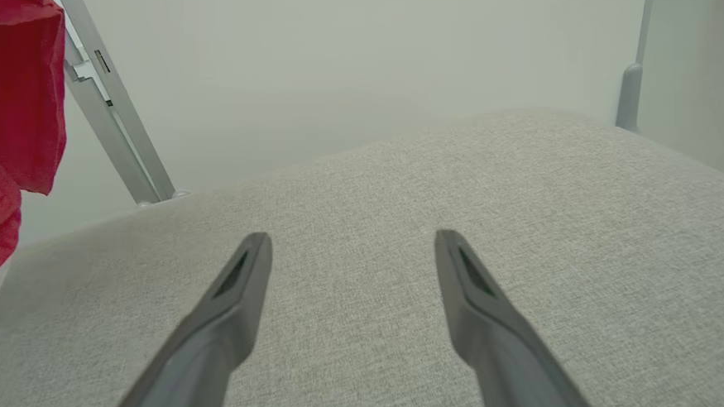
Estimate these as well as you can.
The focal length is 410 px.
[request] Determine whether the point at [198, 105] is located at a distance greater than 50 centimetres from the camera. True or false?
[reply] true
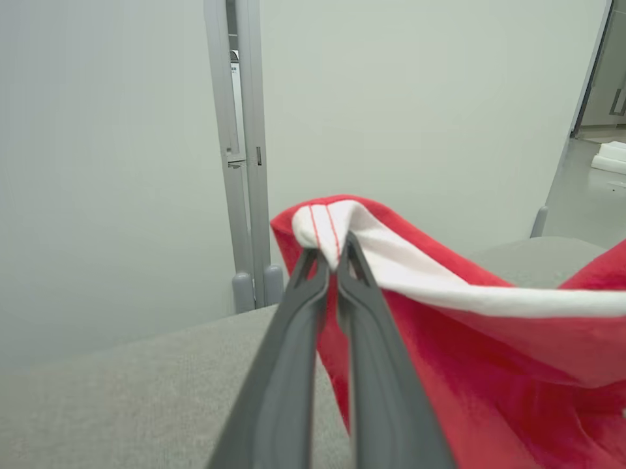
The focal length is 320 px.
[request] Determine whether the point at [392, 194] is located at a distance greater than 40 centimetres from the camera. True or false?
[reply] true
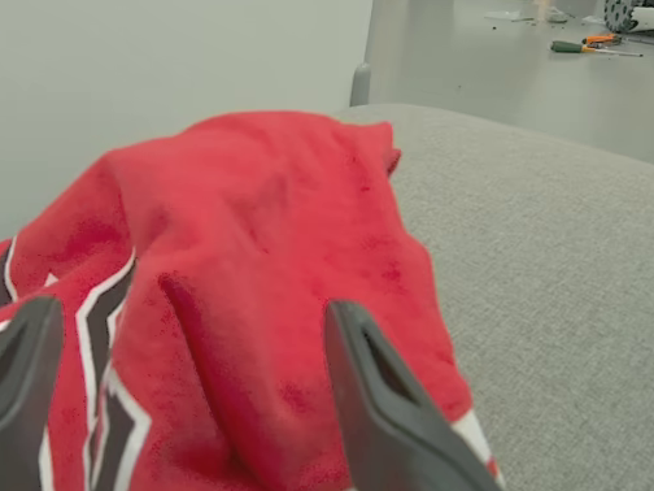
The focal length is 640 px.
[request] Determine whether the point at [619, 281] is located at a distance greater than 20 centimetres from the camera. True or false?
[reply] true
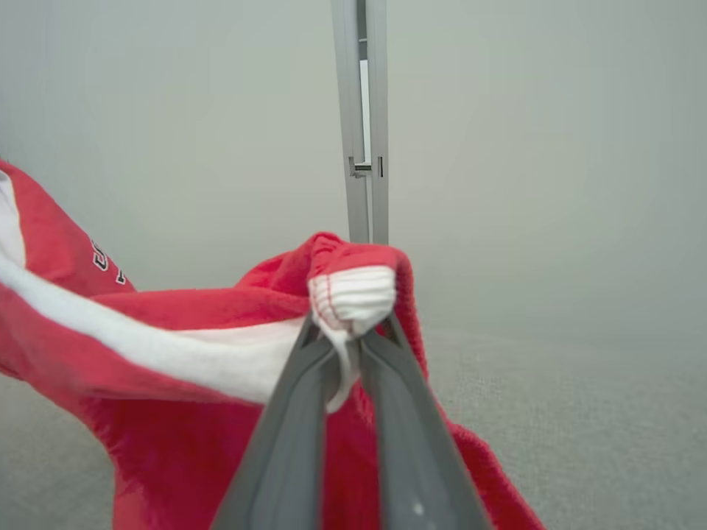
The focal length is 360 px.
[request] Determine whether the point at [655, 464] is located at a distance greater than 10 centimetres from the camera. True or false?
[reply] true
